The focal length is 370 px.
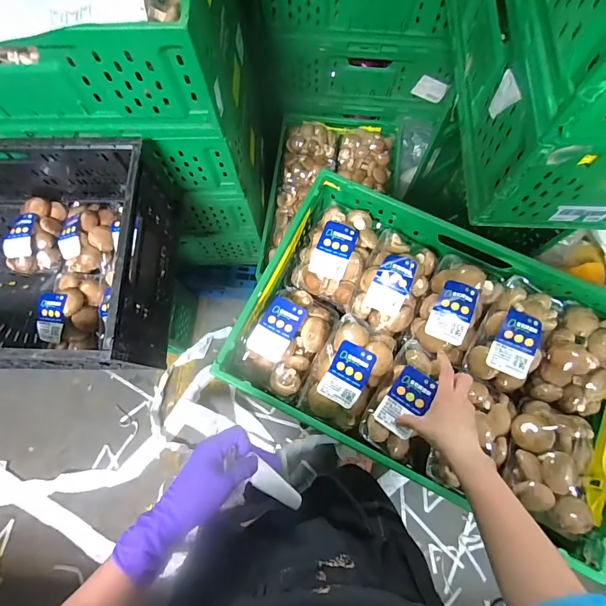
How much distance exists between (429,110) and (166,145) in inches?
30.85

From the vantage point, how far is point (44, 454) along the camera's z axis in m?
1.290

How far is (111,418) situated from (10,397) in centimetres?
39.1

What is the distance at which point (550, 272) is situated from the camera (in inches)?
22.55

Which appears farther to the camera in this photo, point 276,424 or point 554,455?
point 276,424

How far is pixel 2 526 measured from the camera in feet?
3.984

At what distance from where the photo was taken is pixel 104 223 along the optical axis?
0.792m

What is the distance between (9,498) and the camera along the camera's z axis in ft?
4.066

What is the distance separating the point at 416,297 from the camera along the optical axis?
629 mm

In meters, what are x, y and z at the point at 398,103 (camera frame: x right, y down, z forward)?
(0.292, -0.614, 1.130)

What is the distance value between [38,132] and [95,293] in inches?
12.18

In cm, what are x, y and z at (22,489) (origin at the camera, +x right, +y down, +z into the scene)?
(-94.2, 62.7, 125.2)

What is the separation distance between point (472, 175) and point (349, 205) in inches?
8.62

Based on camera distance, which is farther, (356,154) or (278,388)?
(356,154)

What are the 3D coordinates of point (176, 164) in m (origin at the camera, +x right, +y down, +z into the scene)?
(-0.256, -0.280, 0.745)

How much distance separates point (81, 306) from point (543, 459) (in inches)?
32.94

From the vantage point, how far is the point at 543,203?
57.9 centimetres

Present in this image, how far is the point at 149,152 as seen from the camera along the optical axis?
0.672 metres

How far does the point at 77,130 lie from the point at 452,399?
76.3 cm

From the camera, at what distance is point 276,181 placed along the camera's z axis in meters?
1.122

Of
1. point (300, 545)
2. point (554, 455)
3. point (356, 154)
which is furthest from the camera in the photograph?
point (356, 154)

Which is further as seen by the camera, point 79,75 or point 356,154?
point 356,154

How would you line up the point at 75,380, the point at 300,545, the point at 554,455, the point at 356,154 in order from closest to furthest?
the point at 300,545 → the point at 554,455 → the point at 356,154 → the point at 75,380
